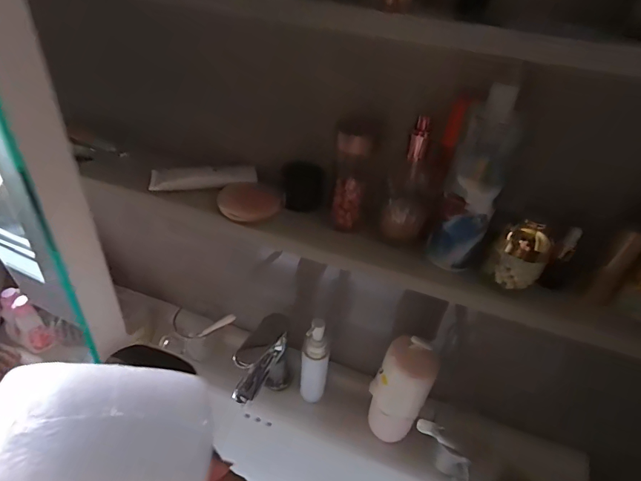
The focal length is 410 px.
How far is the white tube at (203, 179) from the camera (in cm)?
49.5
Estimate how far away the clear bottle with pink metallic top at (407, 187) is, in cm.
42.6
